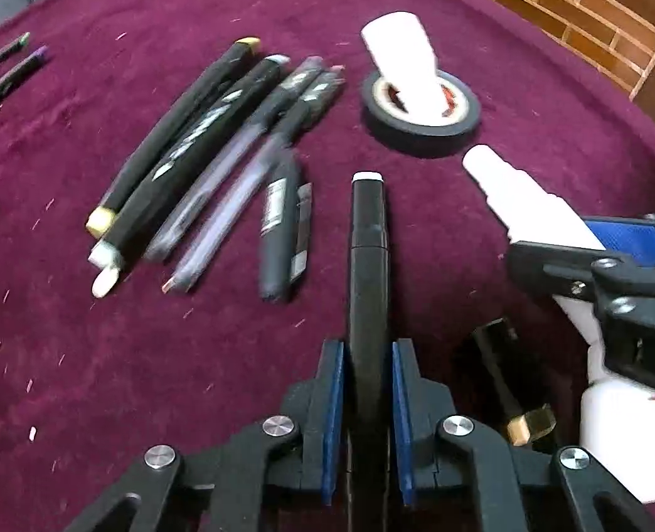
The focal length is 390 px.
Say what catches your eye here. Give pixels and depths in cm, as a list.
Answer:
- black marker (366, 308): 12.3 cm

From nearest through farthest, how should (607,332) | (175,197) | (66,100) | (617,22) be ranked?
(607,332)
(175,197)
(66,100)
(617,22)

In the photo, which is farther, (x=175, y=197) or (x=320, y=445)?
(x=175, y=197)

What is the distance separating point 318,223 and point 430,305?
0.056 metres

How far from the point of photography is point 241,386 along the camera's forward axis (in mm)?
125

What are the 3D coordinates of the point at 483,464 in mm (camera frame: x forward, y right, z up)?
(62, 29, -39)

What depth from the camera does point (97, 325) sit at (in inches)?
5.23

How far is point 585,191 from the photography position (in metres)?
0.173

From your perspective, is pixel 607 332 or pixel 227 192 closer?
pixel 607 332

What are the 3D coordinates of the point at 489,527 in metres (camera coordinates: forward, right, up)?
(0.048, 0.025, -0.043)

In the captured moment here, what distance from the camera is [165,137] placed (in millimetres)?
162

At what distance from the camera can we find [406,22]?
0.160 meters

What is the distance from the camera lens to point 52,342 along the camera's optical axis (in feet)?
0.419

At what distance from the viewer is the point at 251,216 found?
0.158 m

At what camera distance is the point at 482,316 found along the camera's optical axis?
13.9cm

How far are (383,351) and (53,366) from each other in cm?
13.0

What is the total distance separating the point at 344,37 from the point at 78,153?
0.185 metres

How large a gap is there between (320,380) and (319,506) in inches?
1.46
